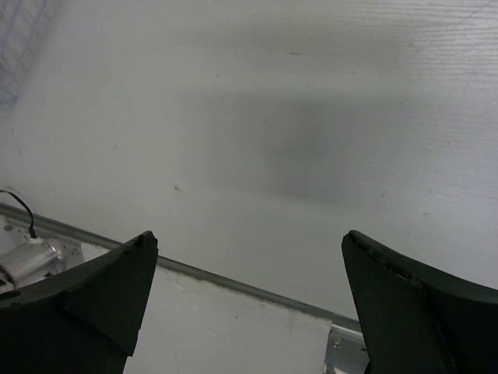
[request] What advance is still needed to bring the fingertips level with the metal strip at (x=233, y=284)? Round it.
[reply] ~4 in.
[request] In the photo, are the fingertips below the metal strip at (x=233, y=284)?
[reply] No.
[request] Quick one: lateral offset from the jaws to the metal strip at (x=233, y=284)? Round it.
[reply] Left: 1 in.
